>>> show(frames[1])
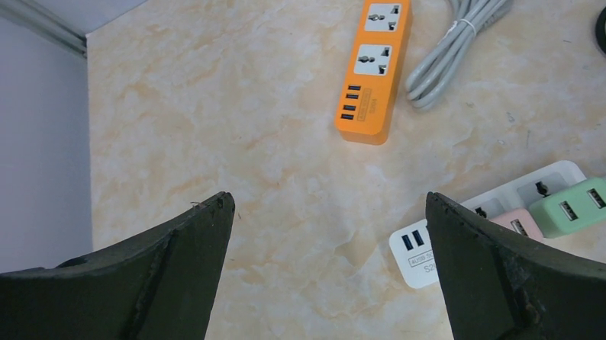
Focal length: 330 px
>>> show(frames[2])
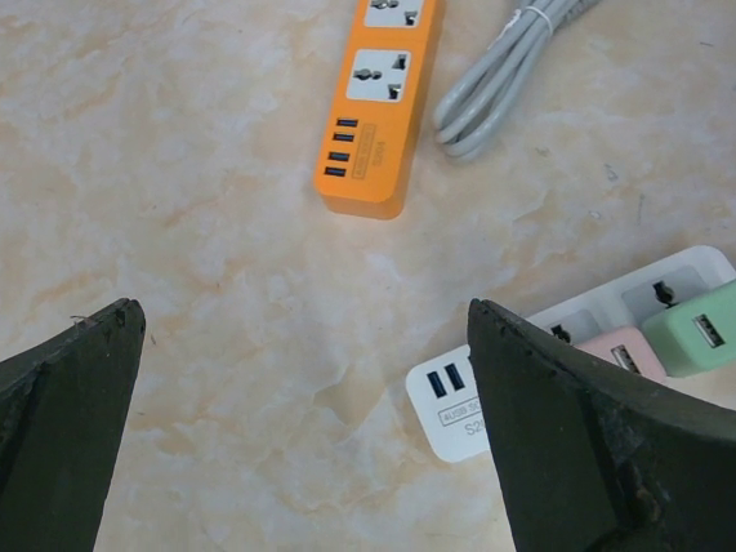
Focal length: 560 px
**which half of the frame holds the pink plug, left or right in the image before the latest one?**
Right.

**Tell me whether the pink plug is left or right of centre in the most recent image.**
Right.

